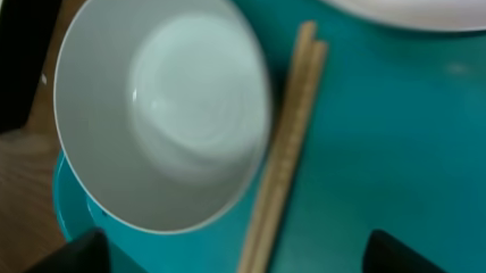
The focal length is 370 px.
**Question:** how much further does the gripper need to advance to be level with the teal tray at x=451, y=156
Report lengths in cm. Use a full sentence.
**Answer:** Along where the gripper points, the separation between its tips and the teal tray is 6.7 centimetres.

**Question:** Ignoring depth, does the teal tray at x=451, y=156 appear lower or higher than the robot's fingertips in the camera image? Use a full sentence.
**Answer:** The teal tray at x=451, y=156 is higher in the camera image.

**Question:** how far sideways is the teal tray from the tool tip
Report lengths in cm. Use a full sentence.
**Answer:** Measured left/right from the fingertips, the teal tray sits 9.4 centimetres to the right.

